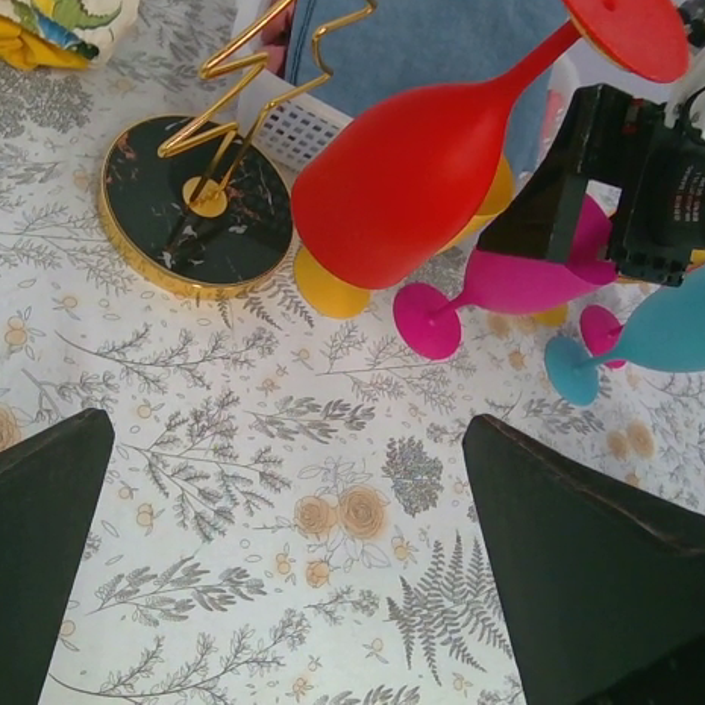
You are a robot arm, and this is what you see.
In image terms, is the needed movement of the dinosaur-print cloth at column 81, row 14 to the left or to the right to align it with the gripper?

right

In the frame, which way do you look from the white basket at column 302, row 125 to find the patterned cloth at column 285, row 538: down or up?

down

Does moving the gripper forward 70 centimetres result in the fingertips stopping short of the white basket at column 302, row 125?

no

